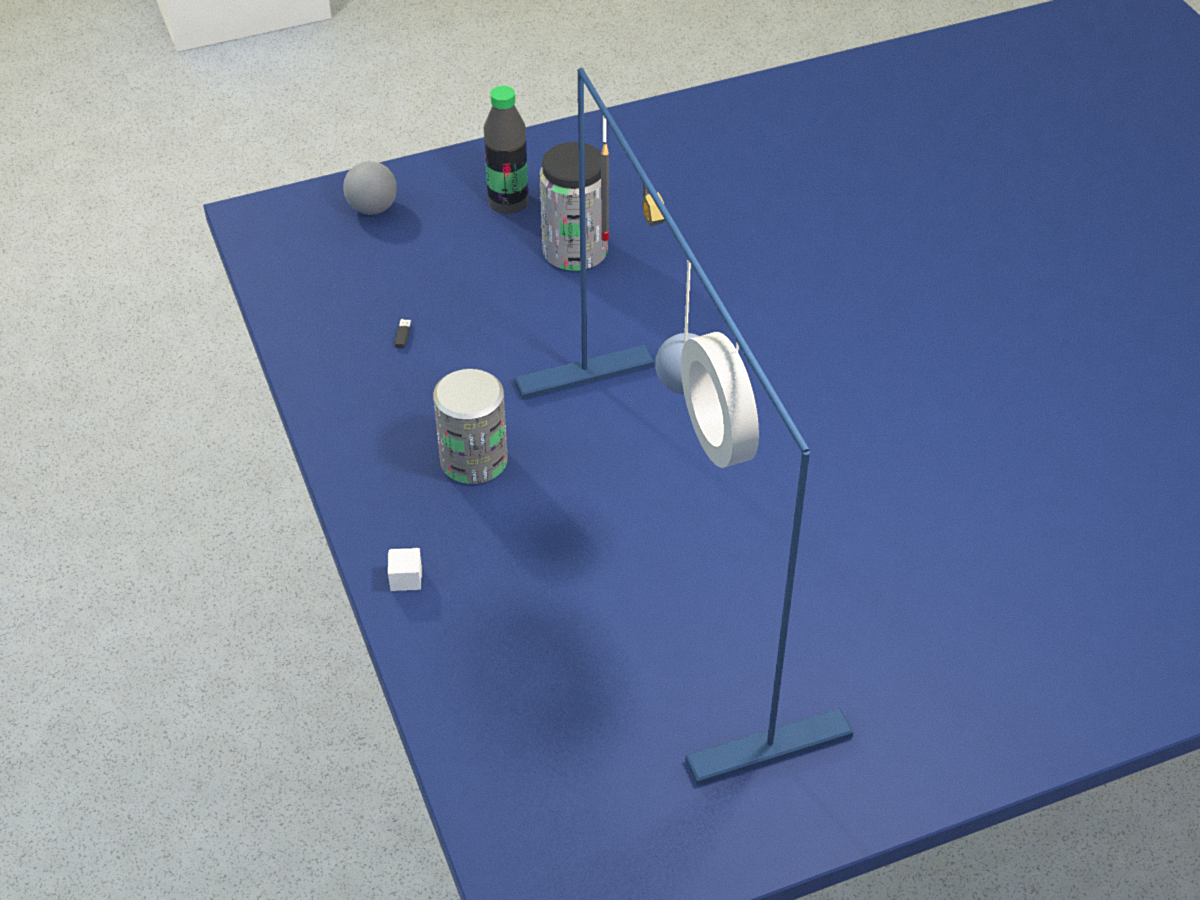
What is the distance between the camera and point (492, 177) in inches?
85.03

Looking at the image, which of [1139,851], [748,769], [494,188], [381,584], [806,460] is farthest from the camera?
[1139,851]

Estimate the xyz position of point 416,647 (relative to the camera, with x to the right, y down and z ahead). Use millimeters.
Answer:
(-184, 198, 1736)

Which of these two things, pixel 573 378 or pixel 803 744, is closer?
pixel 803 744

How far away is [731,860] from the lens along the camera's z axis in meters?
1.57

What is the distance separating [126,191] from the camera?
3.55 m

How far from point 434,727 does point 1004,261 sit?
94.3 cm

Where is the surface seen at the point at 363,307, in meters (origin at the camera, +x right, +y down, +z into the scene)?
(-0.283, -0.171, 2.077)

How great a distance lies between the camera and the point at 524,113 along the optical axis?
12.214ft

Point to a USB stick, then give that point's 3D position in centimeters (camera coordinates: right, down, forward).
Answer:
[402, 334], at (-23.1, -13.5, 203.2)

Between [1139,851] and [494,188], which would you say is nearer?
[494,188]

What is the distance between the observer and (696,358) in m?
1.48

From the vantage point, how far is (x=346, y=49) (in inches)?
153.02

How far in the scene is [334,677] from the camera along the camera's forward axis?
2.73 meters

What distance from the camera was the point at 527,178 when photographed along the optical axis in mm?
2182

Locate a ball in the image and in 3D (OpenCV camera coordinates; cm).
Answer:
(370, 188), at (-28.4, -32.4, 214.5)

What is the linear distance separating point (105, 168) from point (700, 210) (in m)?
1.84

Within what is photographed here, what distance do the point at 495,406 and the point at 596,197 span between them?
1.166 ft

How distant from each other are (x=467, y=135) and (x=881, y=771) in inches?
91.30
